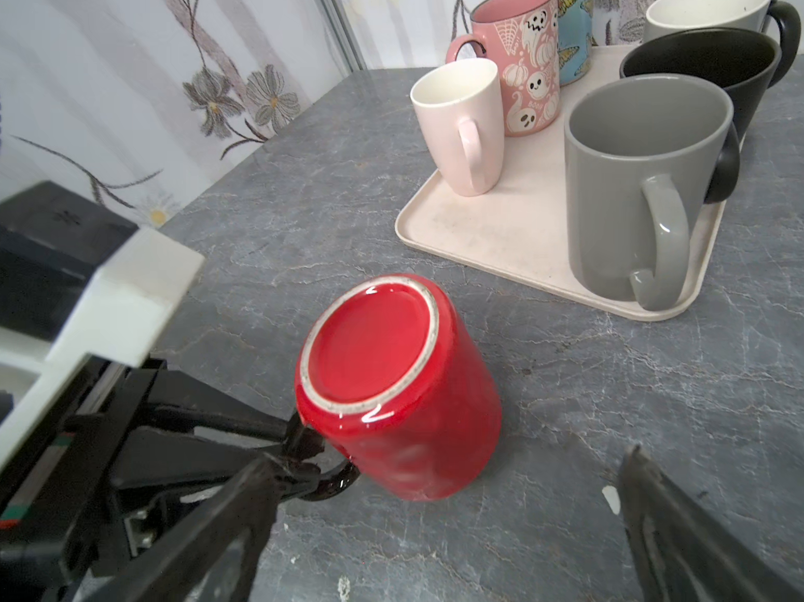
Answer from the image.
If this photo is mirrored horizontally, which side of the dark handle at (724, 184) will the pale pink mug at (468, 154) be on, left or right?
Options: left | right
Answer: right
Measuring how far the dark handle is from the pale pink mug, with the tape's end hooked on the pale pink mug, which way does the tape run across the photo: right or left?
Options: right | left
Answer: right
